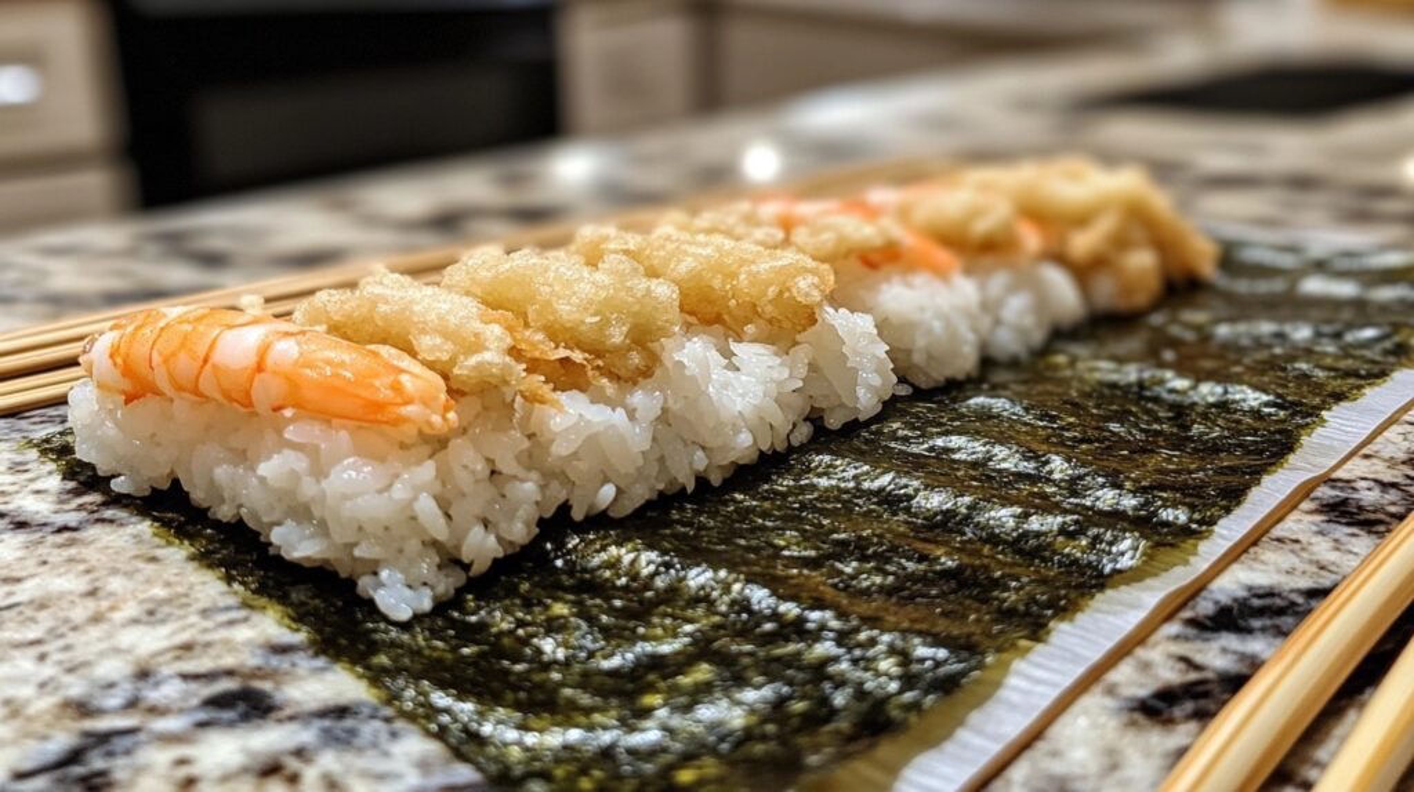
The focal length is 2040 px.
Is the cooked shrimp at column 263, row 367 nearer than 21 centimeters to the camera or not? nope
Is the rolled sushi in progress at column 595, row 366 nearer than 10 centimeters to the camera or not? nope
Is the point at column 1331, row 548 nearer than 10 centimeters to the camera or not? nope
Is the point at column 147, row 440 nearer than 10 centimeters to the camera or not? nope
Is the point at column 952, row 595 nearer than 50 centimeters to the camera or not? yep
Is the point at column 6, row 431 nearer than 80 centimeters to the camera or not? yep
